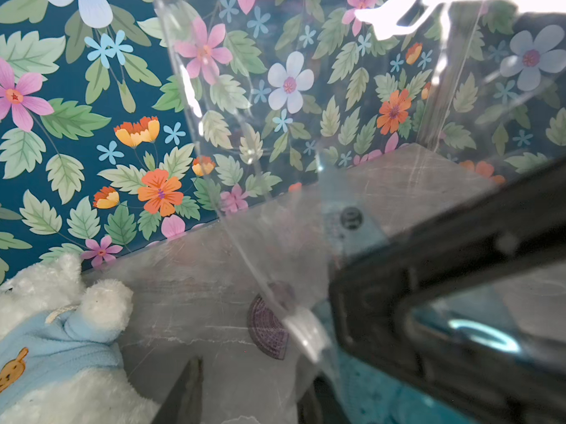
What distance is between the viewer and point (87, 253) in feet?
1.414

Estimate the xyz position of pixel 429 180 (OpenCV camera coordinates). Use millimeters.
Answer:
(277, -56, 569)

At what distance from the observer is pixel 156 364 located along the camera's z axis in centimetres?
32.0

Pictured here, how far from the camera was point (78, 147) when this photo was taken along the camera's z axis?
0.355m

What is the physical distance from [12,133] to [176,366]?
33.4cm

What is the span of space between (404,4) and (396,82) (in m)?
0.123

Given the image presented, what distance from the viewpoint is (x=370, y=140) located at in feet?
2.052

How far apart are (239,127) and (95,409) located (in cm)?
38.3

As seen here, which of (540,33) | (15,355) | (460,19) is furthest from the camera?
(460,19)

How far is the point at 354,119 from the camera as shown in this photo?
1.890ft

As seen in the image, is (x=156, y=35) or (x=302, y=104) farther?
(x=302, y=104)

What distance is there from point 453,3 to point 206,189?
55.1cm

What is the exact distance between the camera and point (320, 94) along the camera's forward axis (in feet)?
1.661

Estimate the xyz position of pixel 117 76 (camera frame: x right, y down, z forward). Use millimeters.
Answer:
(-215, -164, 340)

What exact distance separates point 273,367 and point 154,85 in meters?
0.371

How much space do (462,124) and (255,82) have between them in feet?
1.556

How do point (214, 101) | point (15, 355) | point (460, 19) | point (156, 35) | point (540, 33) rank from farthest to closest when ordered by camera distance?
point (460, 19) > point (540, 33) > point (214, 101) > point (156, 35) > point (15, 355)

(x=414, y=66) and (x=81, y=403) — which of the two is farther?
(x=414, y=66)

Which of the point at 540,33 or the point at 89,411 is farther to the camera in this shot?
the point at 540,33

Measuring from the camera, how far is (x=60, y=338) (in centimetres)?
24.6

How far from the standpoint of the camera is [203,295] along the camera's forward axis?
0.388 m

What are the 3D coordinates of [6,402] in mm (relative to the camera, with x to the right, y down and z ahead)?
(-233, 151, 212)

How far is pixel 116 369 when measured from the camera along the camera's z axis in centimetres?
25.4
